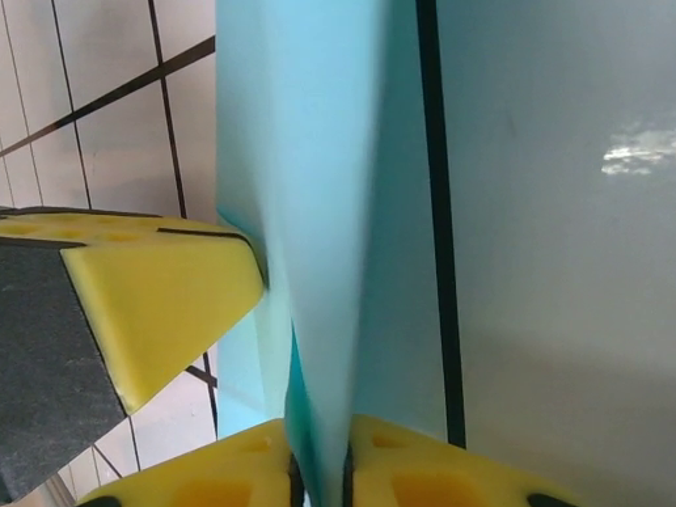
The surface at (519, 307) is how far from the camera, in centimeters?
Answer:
8.1 centimeters
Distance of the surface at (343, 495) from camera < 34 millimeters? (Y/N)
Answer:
N
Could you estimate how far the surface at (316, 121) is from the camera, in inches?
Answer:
3.9 inches
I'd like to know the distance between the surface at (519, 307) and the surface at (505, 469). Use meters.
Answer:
0.024 meters
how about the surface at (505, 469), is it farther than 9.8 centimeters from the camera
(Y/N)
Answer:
N
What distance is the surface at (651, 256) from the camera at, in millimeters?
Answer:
66 millimeters
